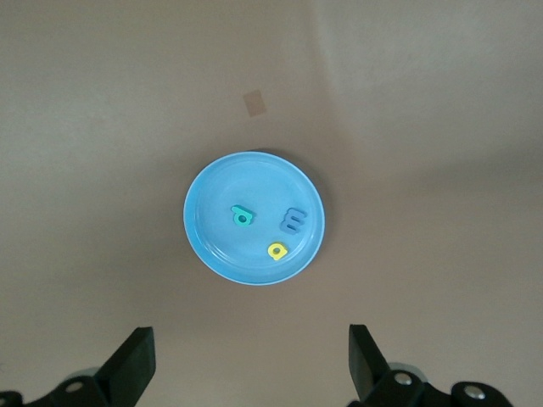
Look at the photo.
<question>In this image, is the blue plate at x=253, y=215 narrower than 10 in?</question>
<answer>Yes.</answer>
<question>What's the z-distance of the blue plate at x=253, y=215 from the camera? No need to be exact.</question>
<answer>Roughly 19 in from the viewpoint.</answer>
